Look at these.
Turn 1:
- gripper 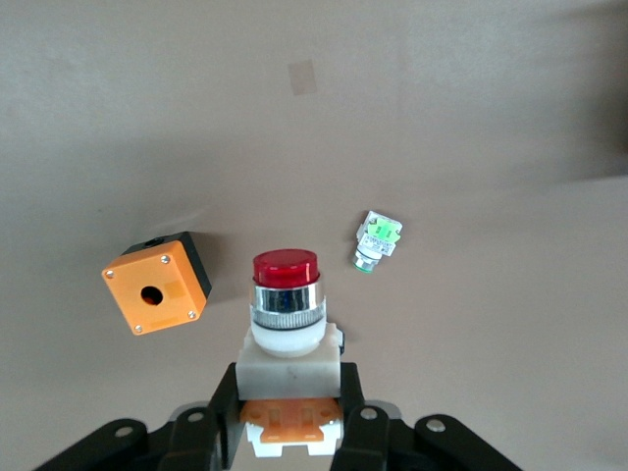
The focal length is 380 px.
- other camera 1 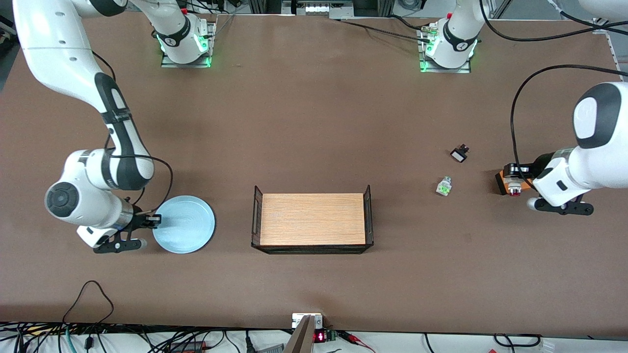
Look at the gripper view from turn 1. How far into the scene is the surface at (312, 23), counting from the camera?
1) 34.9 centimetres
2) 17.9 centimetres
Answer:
1
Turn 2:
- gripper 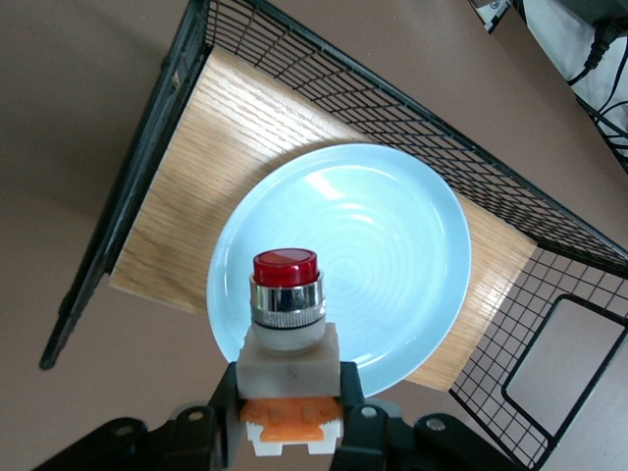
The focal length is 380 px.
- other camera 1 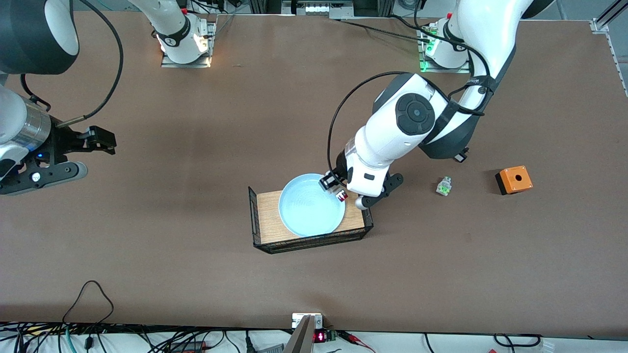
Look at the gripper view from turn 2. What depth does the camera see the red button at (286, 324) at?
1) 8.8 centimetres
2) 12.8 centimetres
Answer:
2
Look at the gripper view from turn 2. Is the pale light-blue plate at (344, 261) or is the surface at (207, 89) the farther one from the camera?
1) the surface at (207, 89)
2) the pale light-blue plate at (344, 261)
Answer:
2
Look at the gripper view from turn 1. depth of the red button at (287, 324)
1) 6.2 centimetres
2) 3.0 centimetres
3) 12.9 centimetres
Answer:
3
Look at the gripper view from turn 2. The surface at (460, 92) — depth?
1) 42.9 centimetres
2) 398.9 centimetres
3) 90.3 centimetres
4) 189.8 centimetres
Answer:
1
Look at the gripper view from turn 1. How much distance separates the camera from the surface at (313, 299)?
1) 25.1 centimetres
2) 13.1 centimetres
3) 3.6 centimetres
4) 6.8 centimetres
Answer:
2
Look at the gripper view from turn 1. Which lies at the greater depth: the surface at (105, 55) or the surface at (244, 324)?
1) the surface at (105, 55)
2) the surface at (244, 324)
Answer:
2
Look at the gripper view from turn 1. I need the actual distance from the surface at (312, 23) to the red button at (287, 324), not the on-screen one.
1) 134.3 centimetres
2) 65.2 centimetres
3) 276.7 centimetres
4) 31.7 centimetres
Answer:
4
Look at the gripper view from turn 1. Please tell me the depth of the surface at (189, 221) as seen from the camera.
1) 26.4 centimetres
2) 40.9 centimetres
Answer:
2
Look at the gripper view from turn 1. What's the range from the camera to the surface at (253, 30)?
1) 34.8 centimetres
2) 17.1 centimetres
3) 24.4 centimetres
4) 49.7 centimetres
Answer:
1
